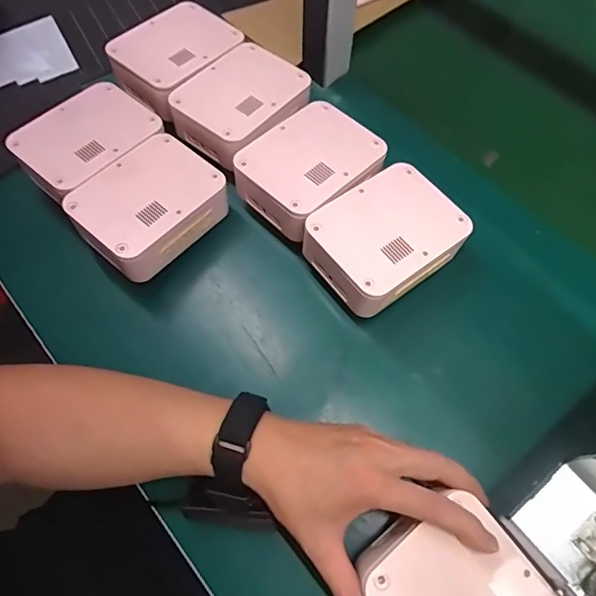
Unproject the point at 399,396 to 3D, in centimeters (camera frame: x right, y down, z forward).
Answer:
(8.9, 8.6, 40.4)

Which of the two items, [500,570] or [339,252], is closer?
[500,570]

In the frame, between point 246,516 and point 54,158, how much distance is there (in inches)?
16.33

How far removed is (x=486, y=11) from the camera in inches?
24.66

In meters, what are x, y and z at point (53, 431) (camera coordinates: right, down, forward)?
(-0.174, 0.095, 0.331)

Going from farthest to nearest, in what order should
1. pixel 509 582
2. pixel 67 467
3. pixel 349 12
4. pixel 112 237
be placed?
pixel 349 12
pixel 112 237
pixel 67 467
pixel 509 582

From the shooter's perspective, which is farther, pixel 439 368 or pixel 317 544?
pixel 439 368

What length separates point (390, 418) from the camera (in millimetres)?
400

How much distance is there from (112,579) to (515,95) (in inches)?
26.31

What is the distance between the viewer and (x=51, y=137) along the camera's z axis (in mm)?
482

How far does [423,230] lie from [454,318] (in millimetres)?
93

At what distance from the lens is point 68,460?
33.9 centimetres

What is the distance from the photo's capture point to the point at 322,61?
1.658 ft

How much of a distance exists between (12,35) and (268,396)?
585 mm

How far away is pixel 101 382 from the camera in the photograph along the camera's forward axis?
363 mm

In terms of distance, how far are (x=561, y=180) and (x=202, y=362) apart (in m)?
0.431

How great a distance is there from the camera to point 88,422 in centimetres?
33.5

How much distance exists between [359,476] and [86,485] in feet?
0.697

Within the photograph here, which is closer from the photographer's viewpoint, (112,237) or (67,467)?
(67,467)

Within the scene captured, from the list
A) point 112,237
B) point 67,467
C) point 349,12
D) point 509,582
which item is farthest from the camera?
point 349,12

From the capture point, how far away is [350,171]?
43.0 cm

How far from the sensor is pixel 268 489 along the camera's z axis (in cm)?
31.9

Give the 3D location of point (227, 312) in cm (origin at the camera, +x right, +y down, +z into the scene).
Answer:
(-6.8, 1.4, 44.3)
